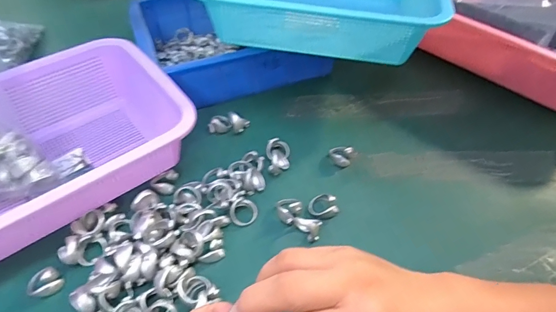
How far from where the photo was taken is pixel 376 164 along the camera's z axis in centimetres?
40.2

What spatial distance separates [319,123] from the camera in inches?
17.35

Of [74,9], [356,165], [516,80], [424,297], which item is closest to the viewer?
[424,297]

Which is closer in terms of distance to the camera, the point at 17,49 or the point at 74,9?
the point at 17,49

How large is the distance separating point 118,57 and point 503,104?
0.466 meters

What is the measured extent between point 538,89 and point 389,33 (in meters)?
0.216

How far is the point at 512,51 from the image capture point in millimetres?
432

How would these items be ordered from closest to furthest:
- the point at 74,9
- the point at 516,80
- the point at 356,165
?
the point at 356,165 → the point at 516,80 → the point at 74,9

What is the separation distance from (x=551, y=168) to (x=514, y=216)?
0.094 metres

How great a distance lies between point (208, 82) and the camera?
428mm

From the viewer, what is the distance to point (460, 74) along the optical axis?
0.498m

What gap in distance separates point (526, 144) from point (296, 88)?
281 millimetres

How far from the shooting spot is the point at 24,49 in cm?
51.5

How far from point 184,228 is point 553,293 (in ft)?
0.958

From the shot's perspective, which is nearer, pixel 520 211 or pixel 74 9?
pixel 520 211

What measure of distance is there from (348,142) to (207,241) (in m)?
0.190

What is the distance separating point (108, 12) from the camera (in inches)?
24.16

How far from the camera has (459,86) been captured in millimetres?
473

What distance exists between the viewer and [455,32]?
0.489 metres

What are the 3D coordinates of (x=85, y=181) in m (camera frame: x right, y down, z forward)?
(-0.161, 0.021, 0.312)

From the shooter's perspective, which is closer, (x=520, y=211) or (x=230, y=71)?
(x=520, y=211)

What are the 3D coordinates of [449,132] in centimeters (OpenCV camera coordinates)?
(19.9, -2.7, 43.1)

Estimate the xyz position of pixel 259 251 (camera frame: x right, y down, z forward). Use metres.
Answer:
(-0.017, 0.088, 0.341)
